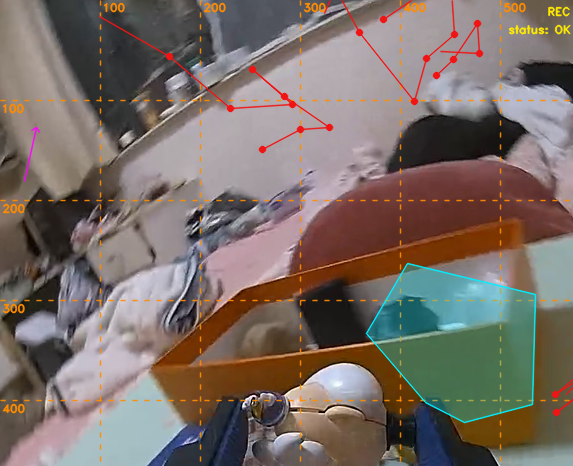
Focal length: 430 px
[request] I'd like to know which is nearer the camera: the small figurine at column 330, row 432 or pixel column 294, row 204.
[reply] The small figurine at column 330, row 432.
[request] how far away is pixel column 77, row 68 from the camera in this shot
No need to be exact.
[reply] 1.9 m.
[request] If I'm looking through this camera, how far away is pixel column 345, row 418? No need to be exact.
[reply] 0.1 m.
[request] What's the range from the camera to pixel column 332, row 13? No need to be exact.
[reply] 1.4 m.
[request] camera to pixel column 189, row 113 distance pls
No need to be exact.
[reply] 1.8 m.
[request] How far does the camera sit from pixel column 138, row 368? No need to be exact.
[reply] 1.0 m.
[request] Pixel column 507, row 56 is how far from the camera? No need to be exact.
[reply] 1.2 m.
